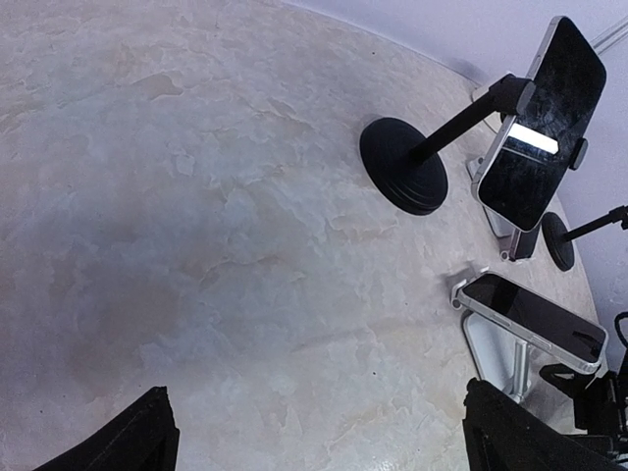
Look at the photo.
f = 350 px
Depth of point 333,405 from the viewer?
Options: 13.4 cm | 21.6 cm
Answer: 21.6 cm
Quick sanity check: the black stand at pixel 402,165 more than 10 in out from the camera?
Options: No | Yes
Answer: Yes
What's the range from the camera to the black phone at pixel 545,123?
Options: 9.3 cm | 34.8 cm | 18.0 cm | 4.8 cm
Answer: 18.0 cm
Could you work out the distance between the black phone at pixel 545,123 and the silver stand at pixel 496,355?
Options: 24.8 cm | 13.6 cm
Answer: 24.8 cm
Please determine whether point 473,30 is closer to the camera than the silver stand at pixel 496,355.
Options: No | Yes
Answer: No
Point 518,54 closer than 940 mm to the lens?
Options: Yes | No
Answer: Yes
